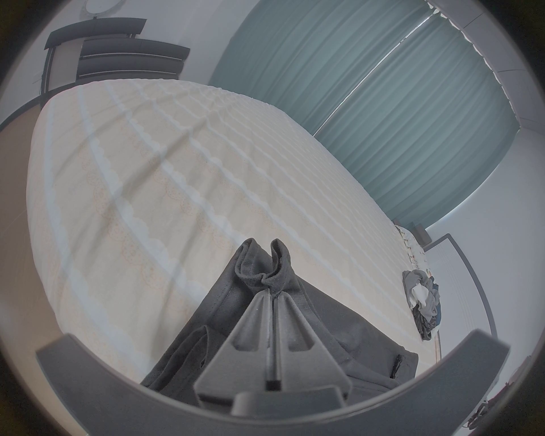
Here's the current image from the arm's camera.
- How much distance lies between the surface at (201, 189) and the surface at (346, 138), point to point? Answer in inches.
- 62 in
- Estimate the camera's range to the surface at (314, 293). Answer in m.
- 0.18 m
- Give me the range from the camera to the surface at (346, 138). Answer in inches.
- 50 in
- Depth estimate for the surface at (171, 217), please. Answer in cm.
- 14 cm
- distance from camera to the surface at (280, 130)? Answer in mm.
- 595 mm
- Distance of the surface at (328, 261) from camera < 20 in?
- Yes
